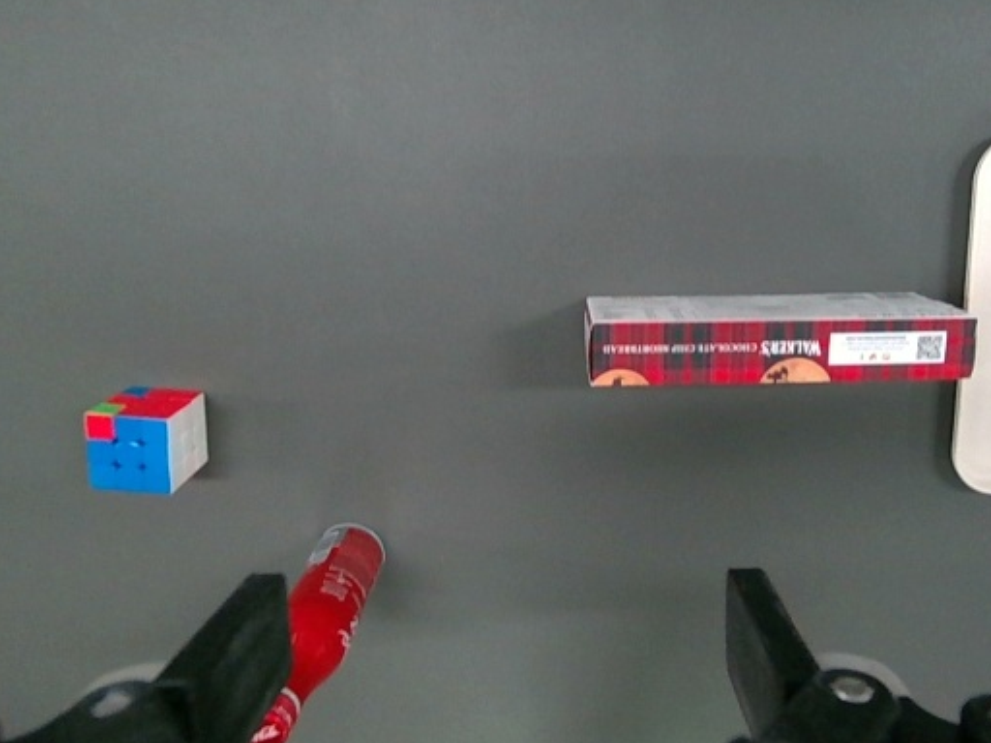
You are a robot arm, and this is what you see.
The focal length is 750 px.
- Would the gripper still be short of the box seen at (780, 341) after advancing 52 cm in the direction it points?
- No
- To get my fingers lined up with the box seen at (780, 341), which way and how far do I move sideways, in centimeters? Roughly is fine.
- 15 cm right
